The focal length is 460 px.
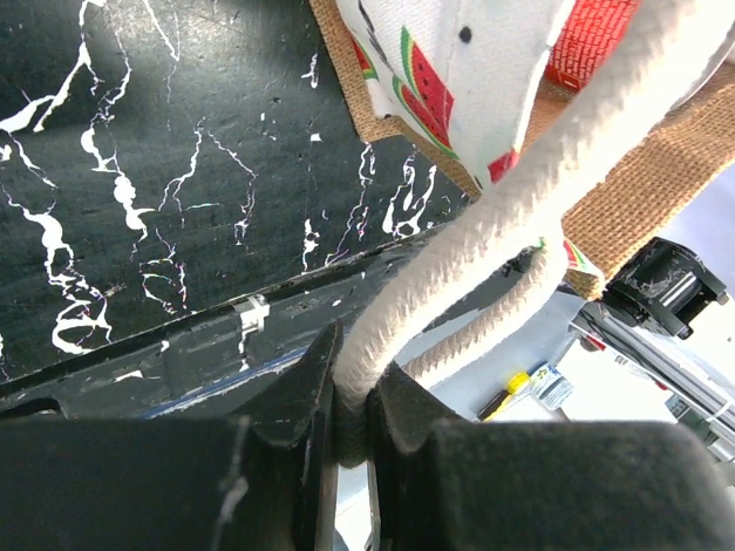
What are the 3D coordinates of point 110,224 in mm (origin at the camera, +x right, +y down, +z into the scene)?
(-115, -23, 202)

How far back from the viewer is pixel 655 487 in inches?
1.25

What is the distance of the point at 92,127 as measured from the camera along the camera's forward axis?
0.17m

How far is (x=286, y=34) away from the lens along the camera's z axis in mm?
196

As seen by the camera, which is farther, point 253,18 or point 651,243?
point 651,243

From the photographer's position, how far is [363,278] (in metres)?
0.35

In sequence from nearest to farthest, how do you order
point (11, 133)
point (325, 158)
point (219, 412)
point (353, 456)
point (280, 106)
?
point (353, 456), point (11, 133), point (280, 106), point (325, 158), point (219, 412)

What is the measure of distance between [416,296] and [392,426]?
0.02 meters

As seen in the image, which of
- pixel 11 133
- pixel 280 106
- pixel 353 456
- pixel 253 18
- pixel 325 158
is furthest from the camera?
pixel 325 158

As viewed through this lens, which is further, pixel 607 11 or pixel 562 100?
pixel 562 100

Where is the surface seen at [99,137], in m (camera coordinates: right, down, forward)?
(-0.106, -0.054, 0.177)

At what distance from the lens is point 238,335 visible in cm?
30.8

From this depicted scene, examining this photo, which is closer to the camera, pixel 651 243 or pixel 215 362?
pixel 215 362

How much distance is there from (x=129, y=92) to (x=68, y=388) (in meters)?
0.17

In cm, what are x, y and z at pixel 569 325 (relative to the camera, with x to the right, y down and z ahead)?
(36.4, 9.0, 83.5)

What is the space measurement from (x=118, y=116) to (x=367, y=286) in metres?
0.22

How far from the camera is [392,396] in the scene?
8.7 cm

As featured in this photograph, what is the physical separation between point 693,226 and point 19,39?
2.653 ft

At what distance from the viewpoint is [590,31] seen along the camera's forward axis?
7.05 inches

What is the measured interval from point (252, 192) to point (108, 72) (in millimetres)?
87

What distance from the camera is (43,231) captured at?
0.19 m

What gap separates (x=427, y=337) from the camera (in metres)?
0.48

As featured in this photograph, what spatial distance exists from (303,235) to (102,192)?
0.12m
